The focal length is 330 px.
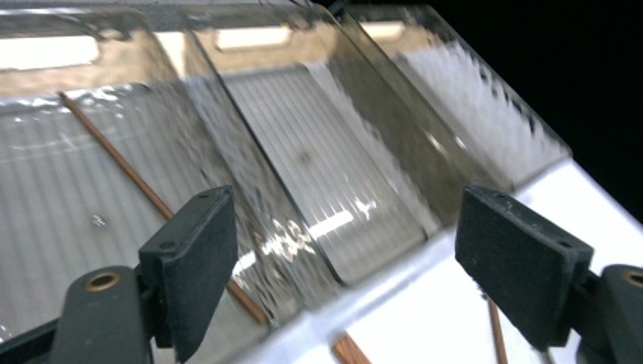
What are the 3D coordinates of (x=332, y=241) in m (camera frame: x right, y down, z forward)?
(0.010, 0.052, 0.287)

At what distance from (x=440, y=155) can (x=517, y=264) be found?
242 millimetres

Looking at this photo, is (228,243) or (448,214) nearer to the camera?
(228,243)

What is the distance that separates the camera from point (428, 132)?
1.020ft

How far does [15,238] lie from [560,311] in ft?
0.933

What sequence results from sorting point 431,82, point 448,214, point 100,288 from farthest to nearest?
point 431,82
point 448,214
point 100,288

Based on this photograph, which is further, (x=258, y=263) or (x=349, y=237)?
(x=349, y=237)

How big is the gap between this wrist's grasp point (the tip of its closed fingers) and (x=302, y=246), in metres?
0.110

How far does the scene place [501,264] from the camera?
82mm

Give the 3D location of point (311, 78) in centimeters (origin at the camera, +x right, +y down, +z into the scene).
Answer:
(-1.2, -12.7, 40.2)

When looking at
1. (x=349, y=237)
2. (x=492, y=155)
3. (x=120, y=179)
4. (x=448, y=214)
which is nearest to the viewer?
(x=120, y=179)

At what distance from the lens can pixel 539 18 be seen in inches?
33.44

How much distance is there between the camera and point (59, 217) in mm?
226

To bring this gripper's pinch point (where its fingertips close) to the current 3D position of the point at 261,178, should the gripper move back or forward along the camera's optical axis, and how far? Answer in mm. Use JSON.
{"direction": "forward", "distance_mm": 120}

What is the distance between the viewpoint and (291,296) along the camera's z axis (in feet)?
0.595

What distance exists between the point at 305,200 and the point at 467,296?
176 mm

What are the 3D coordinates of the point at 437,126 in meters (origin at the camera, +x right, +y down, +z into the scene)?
(0.109, -0.052, 0.309)

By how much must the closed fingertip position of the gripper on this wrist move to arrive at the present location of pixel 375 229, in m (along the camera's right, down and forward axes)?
(0.041, 0.037, 0.196)

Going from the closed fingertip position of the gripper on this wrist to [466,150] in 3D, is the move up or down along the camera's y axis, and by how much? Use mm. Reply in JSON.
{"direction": "up", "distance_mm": 36}

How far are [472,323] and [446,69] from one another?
325mm

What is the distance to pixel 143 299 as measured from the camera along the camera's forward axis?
0.062 metres

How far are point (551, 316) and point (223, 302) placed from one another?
0.209 m

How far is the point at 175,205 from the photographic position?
25.7 cm

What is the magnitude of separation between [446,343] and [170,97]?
0.305m

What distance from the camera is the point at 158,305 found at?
2.60 inches

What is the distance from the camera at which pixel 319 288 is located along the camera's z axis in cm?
21.4

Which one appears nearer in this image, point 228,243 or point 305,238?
point 228,243
